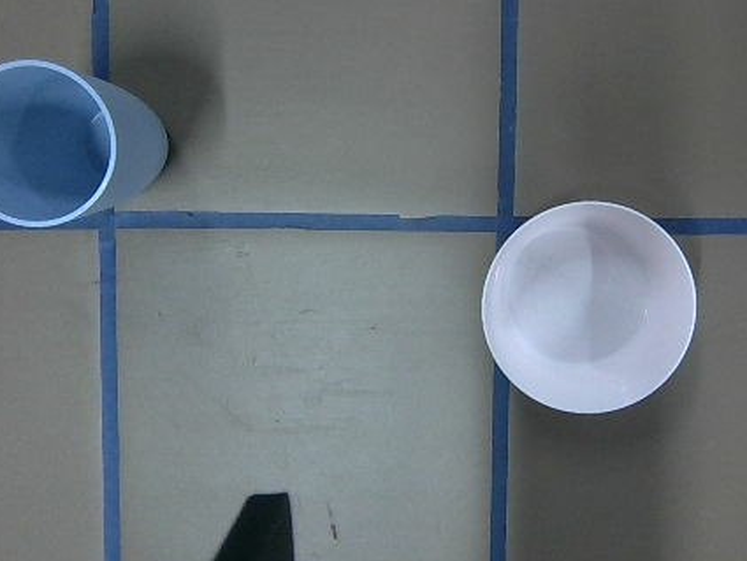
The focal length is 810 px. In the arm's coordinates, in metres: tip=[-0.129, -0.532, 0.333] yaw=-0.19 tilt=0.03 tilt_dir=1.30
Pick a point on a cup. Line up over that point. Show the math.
Cup: at (55, 145)
Going straight down, the gripper lands at: (493, 271)
Gap right in the picture ≈ -0.252 m
Gap up in the picture ≈ 0.077 m
Picture right, in the arm's axes = (cos(yaw), sin(yaw)) = (cos(-0.19), sin(-0.19)) = (0.982, -0.189)
Picture up, in the arm's axes = (-sin(yaw), cos(yaw)) = (0.189, 0.982)
Move = gap right × picture right + gap up × picture up = -0.252 × (0.982, -0.189) + 0.077 × (0.189, 0.982) = (-0.233, 0.123) m
Goal = tip + move = (-0.129, -0.532) + (-0.233, 0.123) = (-0.362, -0.409) m
Distance to move = √((-0.233)² + 0.123²) = 0.263 m
Lined up before moving (within 0.02 m)? 0.263 ≥ 0.02, so no
